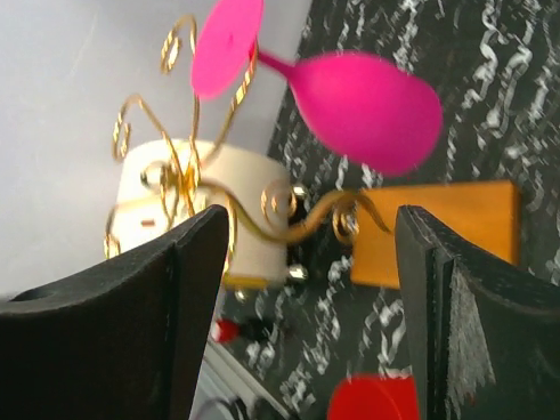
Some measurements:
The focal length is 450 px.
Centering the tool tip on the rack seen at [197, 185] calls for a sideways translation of 3 inches left.
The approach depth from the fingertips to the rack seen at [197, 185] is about 4 inches.
